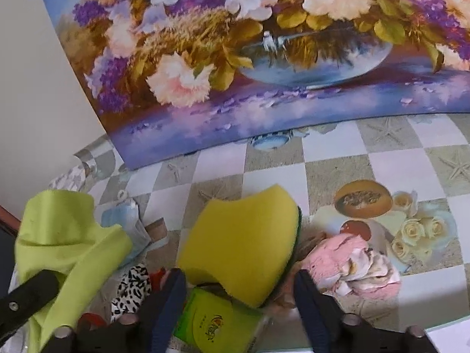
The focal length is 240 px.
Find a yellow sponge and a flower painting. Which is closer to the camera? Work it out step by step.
Yellow sponge: pixel (240, 244), depth ≈ 14.4 cm
Flower painting: pixel (193, 44), depth ≈ 21.0 cm
Comparison: 14.4 < 21.0
Answer: yellow sponge
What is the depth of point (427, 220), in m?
0.151
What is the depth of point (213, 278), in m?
0.149
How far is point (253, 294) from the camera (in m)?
0.131
